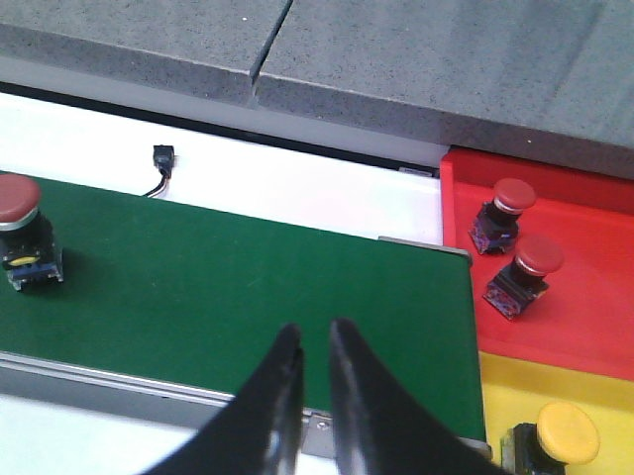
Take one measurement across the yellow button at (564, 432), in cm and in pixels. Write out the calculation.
Physical size ≈ 3.7 cm
Endpoints: (537, 432), (597, 432)
Size in pixels = 597 − 537 = 60 px
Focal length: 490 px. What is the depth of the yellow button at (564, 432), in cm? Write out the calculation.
Distance = focal length × physical size / size in pixels = 490 × 3.7 / 60 = 30.2 cm
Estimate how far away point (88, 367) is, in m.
0.301
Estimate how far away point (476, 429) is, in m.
0.303
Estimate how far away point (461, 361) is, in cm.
33.3
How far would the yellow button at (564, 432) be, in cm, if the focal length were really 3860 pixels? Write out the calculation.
Distance = focal length × physical size / size in pixels = 3860 × 3.7 / 60 = 238.0 cm
